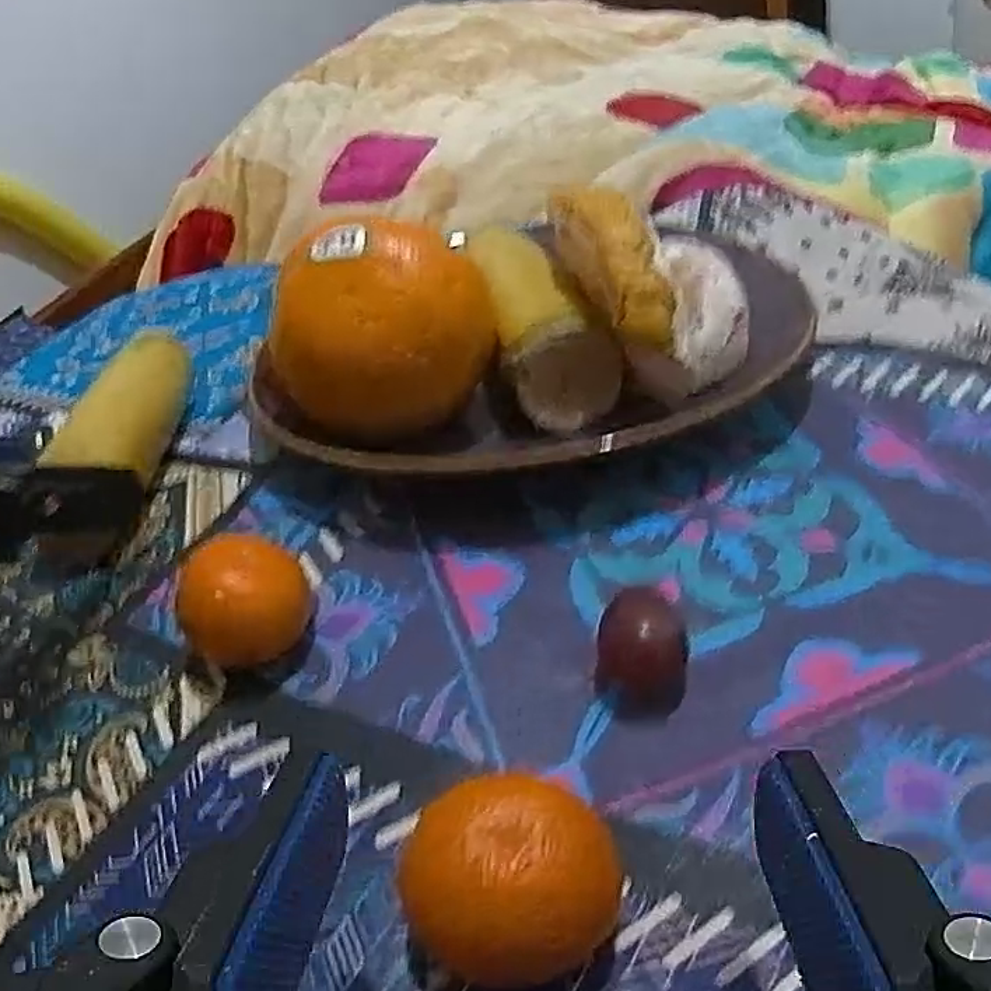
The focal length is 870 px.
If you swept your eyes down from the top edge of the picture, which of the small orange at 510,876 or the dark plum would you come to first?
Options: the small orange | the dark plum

the dark plum

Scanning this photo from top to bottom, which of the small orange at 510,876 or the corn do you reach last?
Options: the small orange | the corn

the small orange

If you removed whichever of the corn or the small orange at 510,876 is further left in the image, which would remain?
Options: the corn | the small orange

the small orange

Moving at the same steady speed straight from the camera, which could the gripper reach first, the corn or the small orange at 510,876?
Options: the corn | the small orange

the small orange

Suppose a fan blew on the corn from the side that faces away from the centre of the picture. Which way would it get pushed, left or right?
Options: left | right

right

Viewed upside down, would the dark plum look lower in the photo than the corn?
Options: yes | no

no

